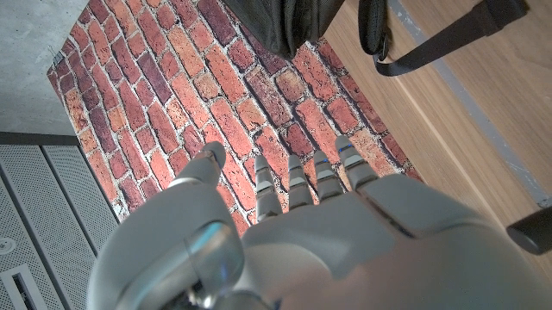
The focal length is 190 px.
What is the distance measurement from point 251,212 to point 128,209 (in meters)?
0.43

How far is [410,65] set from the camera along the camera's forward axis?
290mm

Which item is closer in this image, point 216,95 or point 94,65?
point 216,95

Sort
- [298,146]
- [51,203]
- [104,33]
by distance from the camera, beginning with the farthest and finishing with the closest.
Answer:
1. [51,203]
2. [104,33]
3. [298,146]

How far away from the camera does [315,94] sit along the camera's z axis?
20.80 inches

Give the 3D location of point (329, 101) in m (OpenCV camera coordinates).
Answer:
(0.156, -0.147, 0.522)

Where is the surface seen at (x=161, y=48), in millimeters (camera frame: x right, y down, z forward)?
(-371, -345, 647)

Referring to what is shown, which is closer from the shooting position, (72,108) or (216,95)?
(216,95)

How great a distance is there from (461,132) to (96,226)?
1667mm

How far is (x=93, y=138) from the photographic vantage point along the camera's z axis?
694 mm

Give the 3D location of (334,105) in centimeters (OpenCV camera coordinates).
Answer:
(16.8, -13.5, 51.8)

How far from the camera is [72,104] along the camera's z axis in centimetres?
73.6

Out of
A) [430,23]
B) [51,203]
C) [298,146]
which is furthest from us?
[51,203]

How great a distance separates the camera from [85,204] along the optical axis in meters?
1.19

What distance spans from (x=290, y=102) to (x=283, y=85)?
0.05m

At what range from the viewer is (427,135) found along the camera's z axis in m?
0.36

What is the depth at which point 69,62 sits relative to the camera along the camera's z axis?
779mm

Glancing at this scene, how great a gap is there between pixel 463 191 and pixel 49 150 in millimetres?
1948

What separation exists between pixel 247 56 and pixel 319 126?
0.28 meters

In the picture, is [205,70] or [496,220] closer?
[496,220]

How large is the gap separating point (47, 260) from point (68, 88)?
811 mm

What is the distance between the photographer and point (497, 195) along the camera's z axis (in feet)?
0.94

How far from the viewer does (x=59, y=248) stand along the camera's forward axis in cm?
101.2
